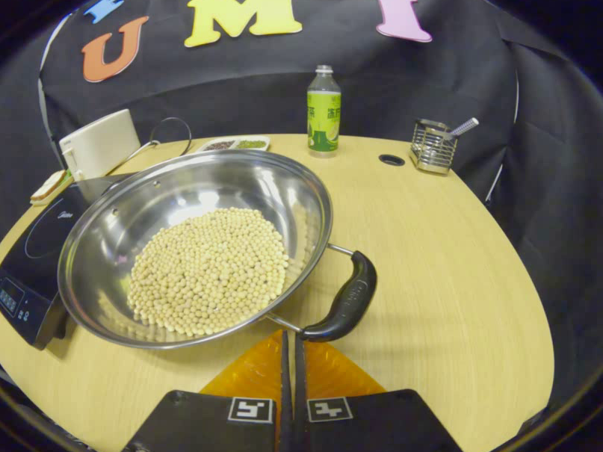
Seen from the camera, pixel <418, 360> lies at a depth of 0.155m.
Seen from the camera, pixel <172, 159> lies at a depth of 0.279m.
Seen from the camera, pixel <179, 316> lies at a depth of 0.179m.
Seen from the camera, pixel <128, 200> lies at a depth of 0.252m.
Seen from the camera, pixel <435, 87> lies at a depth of 0.586m.
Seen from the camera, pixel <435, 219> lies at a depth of 0.313m.
